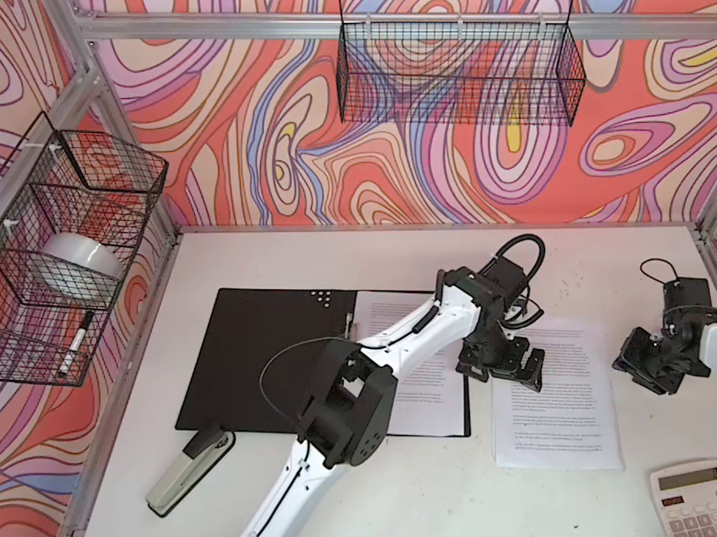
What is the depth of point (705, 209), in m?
1.256
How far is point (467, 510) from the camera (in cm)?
85.6
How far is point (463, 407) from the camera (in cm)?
95.1
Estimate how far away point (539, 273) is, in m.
0.925
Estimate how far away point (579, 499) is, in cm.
85.8
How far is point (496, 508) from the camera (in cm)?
86.3
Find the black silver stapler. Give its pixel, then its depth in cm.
(182, 479), 84.6 cm
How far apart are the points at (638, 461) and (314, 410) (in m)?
0.557
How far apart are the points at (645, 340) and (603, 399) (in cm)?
14.3
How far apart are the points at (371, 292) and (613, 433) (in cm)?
51.3
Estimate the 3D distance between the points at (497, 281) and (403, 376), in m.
0.268
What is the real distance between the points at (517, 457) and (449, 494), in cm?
12.6
